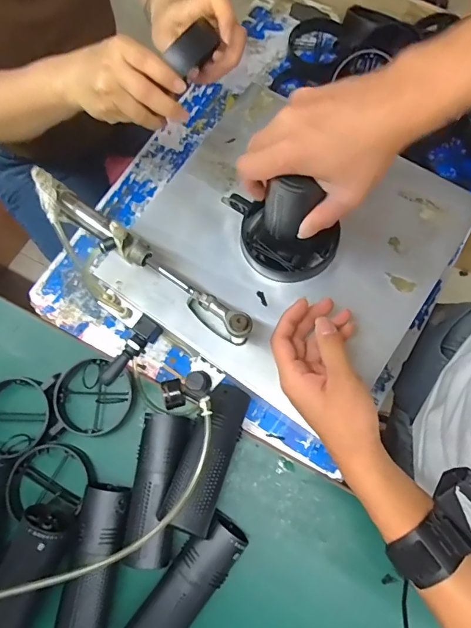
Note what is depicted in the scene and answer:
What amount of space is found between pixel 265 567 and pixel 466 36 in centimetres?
54.4

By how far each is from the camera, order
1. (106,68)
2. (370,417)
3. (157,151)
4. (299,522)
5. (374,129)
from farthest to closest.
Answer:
1. (157,151)
2. (299,522)
3. (106,68)
4. (370,417)
5. (374,129)

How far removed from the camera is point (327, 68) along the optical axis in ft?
2.219

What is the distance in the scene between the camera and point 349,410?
324mm

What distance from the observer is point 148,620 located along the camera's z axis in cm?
43.5

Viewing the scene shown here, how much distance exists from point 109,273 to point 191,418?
0.213m

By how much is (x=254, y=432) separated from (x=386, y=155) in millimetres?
375

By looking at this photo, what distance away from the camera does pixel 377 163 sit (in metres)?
0.284

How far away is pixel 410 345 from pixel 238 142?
13.52 inches

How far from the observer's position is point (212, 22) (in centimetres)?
40.3

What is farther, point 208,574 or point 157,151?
point 157,151

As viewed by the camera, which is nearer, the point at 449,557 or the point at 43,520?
the point at 449,557

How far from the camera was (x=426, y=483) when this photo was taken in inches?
16.31

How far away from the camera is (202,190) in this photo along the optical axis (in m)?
0.467

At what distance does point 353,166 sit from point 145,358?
1.289 feet

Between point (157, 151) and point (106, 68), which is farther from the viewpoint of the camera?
point (157, 151)

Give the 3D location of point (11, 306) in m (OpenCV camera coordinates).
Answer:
(-0.321, -0.011, 0.600)

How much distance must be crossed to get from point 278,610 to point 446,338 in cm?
38.6

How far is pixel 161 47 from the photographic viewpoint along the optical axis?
433 mm

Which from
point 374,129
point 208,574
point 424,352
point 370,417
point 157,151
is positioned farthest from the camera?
point 157,151

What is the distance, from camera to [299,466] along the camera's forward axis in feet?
1.702

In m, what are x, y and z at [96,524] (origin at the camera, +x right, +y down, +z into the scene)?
(-0.155, 0.233, 0.463)

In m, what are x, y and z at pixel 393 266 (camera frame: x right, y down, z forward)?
(0.162, -0.049, 0.427)
